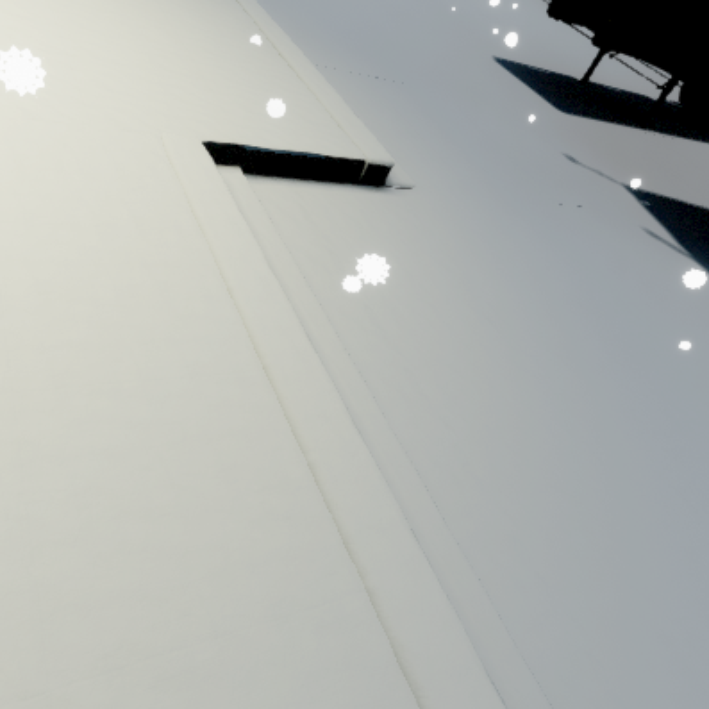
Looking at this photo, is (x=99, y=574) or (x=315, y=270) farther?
(x=315, y=270)

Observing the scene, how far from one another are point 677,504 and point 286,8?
9.05 metres

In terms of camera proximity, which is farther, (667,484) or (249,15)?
(249,15)

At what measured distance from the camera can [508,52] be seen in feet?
42.8

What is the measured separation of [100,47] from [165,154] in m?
1.85

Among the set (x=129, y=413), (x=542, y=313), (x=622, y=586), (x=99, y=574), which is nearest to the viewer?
(x=99, y=574)

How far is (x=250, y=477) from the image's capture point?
257cm

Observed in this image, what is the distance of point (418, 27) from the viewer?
11.7m

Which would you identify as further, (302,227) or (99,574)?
(302,227)

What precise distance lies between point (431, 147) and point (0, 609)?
675 cm

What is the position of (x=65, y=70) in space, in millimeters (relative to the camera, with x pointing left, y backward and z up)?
(2410, -4585, 2347)

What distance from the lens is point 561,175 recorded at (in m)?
8.30

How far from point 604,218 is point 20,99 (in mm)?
6686

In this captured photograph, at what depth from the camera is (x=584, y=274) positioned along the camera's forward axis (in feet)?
20.5

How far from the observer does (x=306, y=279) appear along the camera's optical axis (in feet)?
14.1

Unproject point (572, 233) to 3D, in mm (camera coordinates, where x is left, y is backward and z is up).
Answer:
(-2448, -6924, 1378)

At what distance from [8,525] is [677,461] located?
442cm

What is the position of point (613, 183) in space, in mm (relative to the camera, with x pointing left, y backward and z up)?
(-3730, -8951, 2496)

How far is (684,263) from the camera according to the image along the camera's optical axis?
7.59m

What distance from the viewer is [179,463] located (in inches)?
97.0

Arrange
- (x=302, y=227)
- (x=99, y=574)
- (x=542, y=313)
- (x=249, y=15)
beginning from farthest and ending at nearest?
(x=249, y=15)
(x=542, y=313)
(x=302, y=227)
(x=99, y=574)

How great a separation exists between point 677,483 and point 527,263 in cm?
251

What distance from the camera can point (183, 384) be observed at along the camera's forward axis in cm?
278
